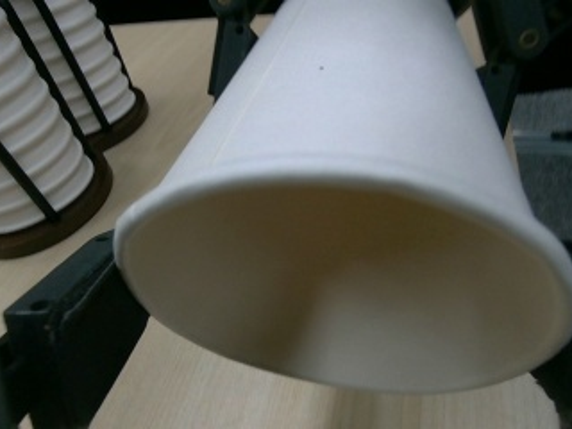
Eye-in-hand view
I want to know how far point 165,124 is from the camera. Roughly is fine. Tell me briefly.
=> 327 millimetres.
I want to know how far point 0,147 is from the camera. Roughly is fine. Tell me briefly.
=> 199 millimetres.
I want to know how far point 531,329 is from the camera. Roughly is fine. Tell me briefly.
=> 67 millimetres.
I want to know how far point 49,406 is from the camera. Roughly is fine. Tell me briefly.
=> 65 millimetres.
